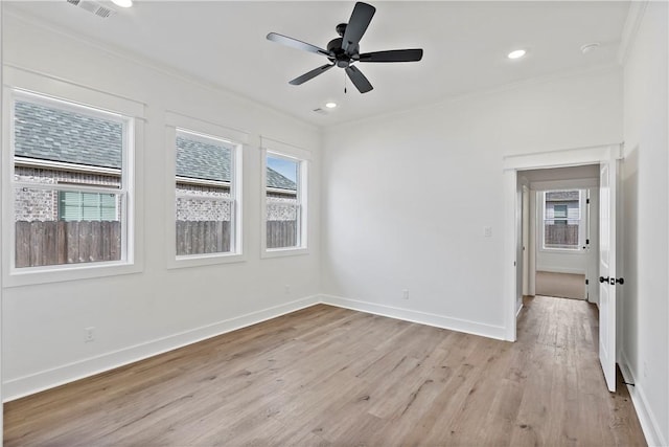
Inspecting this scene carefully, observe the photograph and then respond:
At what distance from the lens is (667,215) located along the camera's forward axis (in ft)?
6.68

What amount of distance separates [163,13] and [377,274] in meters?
4.02

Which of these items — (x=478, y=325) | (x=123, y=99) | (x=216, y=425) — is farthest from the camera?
(x=478, y=325)

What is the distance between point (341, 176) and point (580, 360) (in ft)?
12.7

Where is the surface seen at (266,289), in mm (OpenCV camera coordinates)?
(-976, 938, 4855)

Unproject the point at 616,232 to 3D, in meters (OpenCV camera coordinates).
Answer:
(2.43, 0.08, 2.94)

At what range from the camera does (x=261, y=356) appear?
357cm

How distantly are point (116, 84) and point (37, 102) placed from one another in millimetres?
658

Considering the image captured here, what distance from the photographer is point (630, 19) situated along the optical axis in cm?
267

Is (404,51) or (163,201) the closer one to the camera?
(404,51)

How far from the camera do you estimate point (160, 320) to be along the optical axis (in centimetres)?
366

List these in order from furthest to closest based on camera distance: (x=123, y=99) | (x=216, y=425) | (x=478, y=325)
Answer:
(x=478, y=325) → (x=123, y=99) → (x=216, y=425)

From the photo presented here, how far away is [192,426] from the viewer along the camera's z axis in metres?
2.39

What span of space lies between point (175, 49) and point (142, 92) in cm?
58

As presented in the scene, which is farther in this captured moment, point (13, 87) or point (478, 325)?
point (478, 325)

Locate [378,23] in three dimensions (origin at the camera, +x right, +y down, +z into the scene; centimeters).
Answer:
(37, -165, 281)

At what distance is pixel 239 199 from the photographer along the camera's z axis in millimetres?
4508

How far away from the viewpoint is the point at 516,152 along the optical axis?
13.1 feet

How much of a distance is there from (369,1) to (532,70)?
215 centimetres

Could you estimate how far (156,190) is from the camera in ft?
11.9

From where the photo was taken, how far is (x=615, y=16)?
8.87 feet

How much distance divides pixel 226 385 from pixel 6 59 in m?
3.17

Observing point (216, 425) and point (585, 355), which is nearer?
point (216, 425)
